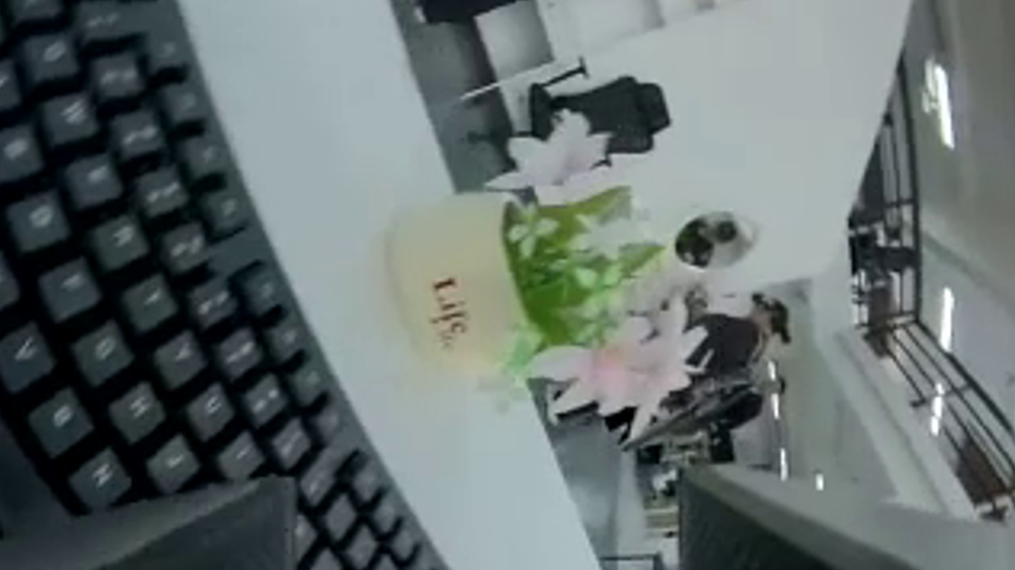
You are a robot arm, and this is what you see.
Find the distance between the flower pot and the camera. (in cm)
29.0
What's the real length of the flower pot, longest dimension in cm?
11.1
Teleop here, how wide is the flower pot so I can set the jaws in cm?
7.2
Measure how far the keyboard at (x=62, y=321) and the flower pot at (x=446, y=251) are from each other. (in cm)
20.6
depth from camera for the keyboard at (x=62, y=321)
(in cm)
11.0
